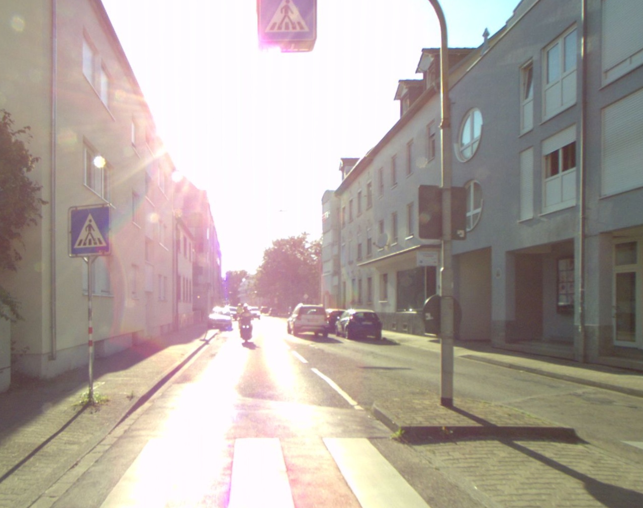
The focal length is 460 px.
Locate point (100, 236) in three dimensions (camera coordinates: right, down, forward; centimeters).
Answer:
(-340, -30, 656)

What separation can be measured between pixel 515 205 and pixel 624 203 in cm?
435

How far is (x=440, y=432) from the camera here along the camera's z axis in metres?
6.44

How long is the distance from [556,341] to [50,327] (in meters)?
16.1

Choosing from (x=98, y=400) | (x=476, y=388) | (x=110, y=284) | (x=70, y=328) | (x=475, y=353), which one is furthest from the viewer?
(x=475, y=353)

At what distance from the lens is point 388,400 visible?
12391 millimetres

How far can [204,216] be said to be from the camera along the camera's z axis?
176 ft

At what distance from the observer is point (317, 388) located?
1382 cm

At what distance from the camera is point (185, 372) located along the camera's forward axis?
11395mm

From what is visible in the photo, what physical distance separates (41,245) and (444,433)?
309 inches

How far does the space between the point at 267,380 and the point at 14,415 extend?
9682mm

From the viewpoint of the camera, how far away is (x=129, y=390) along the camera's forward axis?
8223 millimetres

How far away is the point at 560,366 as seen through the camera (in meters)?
17.0

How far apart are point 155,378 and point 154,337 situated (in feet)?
35.8

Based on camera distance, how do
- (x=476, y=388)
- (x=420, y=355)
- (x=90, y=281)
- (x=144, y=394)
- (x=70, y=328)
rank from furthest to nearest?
1. (x=420, y=355)
2. (x=476, y=388)
3. (x=90, y=281)
4. (x=70, y=328)
5. (x=144, y=394)

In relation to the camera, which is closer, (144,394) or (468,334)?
(144,394)

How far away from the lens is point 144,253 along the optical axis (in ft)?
58.8

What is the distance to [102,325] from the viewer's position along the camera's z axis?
11931 mm

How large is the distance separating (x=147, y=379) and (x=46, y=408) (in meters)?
3.12

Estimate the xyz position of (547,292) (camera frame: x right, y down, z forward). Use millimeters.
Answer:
(7573, 1497, 17931)

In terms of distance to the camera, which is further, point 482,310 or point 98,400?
point 482,310

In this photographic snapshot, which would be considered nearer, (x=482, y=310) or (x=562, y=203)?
(x=562, y=203)

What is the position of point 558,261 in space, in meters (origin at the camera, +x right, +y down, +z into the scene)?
(6.47, 0.32, 14.77)
